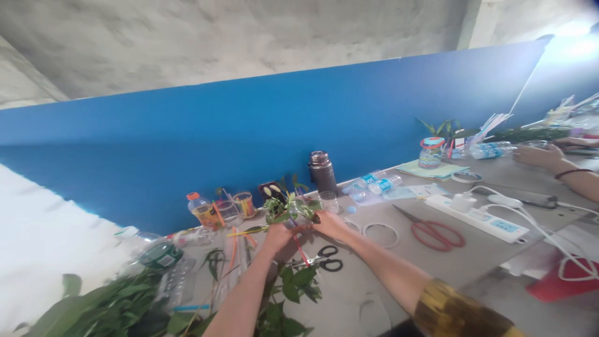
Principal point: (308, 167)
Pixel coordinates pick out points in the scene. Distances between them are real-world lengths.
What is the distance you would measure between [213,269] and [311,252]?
0.901ft

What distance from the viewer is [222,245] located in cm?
48.0

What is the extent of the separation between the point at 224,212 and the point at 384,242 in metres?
0.550

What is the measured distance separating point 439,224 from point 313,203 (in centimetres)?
40.4

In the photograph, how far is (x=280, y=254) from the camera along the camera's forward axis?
0.411 meters

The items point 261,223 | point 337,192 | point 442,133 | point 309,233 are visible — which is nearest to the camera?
point 309,233

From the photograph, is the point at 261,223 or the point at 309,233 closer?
the point at 309,233

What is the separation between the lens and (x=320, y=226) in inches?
16.54

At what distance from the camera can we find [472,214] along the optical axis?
399 millimetres

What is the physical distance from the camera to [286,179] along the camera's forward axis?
58.2cm

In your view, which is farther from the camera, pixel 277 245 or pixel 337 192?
pixel 337 192

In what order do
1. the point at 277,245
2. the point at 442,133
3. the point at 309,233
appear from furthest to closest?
the point at 442,133 > the point at 309,233 > the point at 277,245

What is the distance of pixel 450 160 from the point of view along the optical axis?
746mm

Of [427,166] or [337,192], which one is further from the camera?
[427,166]

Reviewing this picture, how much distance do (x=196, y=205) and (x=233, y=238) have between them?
195mm

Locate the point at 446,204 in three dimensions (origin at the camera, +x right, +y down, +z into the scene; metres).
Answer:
(0.427, 0.151, 0.456)

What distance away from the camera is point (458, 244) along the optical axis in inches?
14.33

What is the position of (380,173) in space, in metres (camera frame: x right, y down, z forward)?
(0.326, 0.036, 0.662)

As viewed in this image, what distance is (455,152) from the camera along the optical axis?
2.550 feet

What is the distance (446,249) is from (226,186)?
0.676 meters

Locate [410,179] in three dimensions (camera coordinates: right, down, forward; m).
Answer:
(0.439, 0.069, 0.635)

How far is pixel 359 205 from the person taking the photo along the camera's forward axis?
1.819ft

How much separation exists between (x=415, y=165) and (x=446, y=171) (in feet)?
0.417
